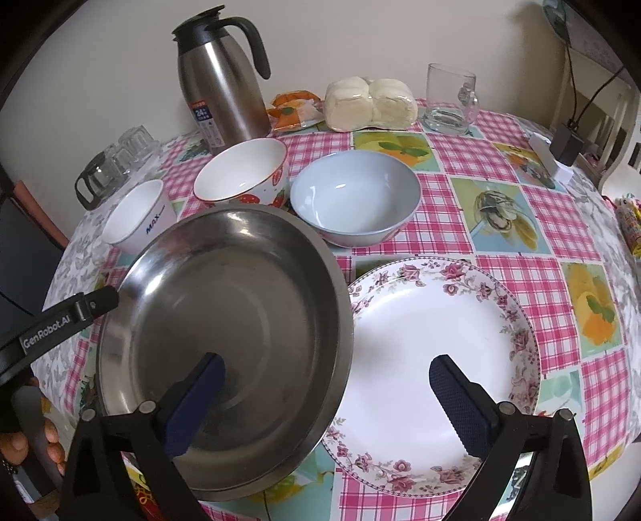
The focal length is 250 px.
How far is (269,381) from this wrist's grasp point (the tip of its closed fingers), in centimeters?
5.7

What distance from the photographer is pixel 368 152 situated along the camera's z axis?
22.1cm

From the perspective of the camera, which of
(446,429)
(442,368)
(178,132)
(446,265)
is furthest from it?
(178,132)

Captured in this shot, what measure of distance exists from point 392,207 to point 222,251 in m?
0.166

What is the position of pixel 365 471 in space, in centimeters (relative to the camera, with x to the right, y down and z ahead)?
(2.7, 12.3, 12.4)

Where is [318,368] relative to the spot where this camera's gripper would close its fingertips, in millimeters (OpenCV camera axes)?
(-5, 18, 20)

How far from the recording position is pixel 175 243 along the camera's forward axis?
0.210 m

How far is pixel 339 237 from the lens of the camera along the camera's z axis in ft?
0.595

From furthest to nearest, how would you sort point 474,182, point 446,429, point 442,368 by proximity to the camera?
point 474,182 > point 446,429 > point 442,368

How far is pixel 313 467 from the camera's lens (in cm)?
14.7

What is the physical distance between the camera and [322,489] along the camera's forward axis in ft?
0.446

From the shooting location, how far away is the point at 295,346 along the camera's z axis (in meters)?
0.165

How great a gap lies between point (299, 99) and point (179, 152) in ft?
0.956

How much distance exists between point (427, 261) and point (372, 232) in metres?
0.053

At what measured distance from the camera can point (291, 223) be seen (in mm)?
178

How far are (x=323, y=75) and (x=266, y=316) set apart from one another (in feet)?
1.688

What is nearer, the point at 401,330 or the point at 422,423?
the point at 422,423

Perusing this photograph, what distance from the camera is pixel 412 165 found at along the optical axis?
279 mm

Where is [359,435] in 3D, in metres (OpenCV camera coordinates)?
(0.025, 0.109, 0.150)

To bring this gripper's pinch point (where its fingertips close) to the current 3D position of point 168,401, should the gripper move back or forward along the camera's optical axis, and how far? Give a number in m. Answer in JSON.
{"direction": "back", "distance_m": 0.062}

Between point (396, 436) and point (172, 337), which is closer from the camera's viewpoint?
point (396, 436)

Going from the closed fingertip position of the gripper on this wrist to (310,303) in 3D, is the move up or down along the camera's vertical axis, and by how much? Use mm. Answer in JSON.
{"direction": "up", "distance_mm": 22}

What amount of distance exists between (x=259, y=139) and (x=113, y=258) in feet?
1.013

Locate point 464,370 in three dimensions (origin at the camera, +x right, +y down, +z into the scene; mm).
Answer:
(109, 68, 160)

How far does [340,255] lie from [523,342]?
183 mm

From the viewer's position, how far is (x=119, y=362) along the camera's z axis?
0.516 feet
